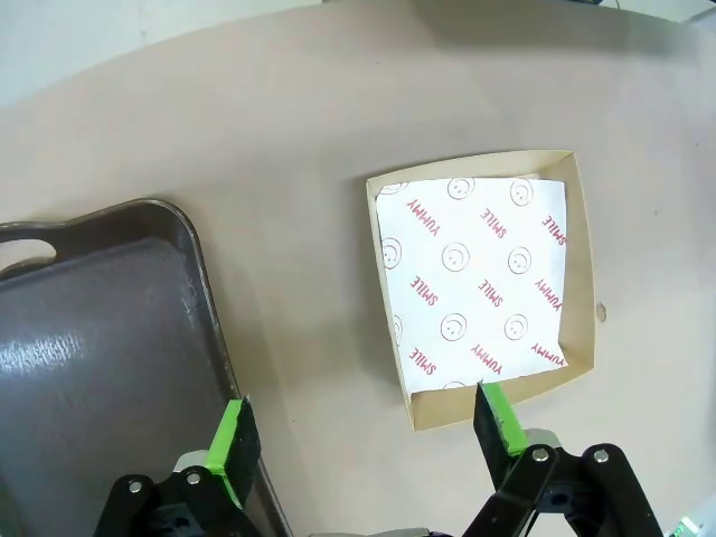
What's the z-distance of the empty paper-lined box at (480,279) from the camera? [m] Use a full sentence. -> The empty paper-lined box at (480,279) appears at a camera distance of 0.241 m.
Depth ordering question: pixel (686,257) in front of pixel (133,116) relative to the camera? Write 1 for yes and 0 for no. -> 0
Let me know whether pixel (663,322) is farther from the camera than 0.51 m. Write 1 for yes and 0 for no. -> 0
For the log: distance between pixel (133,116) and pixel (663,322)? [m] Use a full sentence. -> The distance from pixel (133,116) to pixel (663,322) is 0.424 m.
